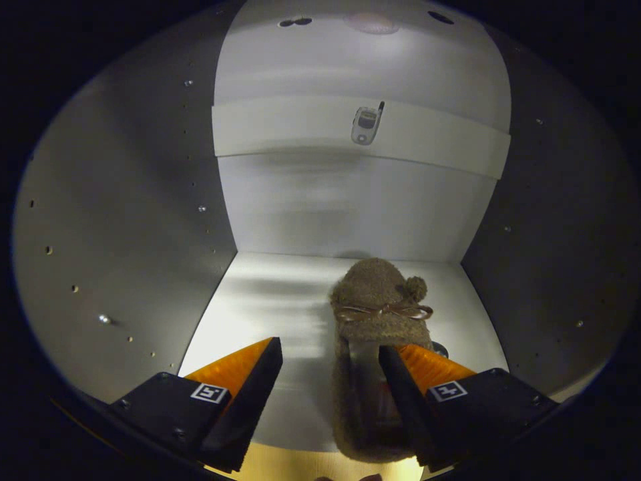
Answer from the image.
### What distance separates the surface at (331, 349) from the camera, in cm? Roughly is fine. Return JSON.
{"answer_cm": 17}

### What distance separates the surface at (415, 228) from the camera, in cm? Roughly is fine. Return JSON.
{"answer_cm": 26}

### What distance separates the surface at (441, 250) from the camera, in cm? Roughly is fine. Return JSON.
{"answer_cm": 28}

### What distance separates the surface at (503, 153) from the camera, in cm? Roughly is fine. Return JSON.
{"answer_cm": 17}

